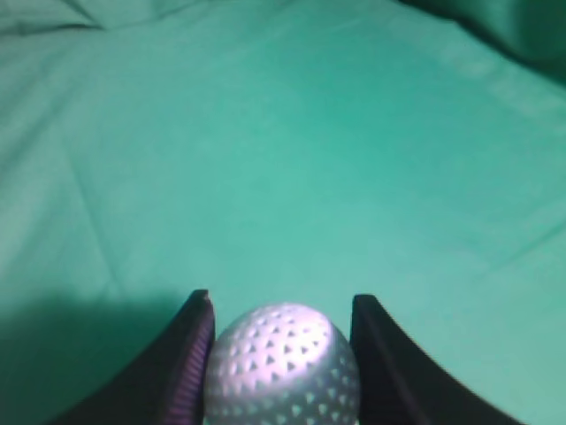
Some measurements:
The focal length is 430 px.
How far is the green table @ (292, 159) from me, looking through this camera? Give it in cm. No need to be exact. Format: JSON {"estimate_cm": 28}
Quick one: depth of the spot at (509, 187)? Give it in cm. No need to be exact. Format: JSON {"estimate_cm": 26}
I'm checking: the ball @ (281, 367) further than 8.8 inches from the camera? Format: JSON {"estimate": false}
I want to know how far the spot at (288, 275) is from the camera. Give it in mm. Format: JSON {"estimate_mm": 224}
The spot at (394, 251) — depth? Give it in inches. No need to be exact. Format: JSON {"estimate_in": 9}
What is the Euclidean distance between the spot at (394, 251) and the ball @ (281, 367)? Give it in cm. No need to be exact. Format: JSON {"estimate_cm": 15}
